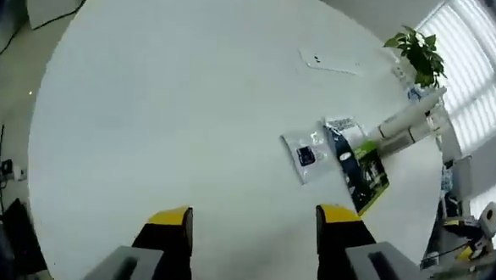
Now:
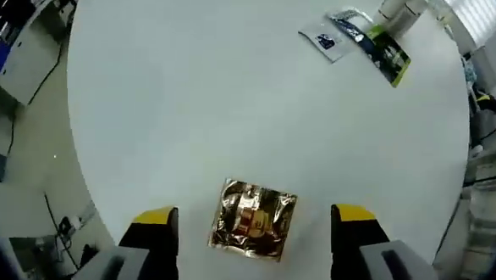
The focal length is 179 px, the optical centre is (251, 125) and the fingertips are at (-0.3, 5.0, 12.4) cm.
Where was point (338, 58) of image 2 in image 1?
[312, 180]
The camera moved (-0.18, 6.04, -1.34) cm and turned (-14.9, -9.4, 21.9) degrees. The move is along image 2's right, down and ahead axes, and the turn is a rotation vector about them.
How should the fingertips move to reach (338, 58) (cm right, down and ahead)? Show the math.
In image 1: (312, 180)
Lens distortion: too large to triangulate
Depth: about 18.6 cm
Right of the camera: about 10.5 cm
Down from the camera: about -8.0 cm
From the fingertips = (right, down, depth) - fingertips = (10.5, -8.0, 18.6) - (-0.3, 5.0, 12.4) = (10.8, -13.0, 6.2) cm
Between the fingers? no
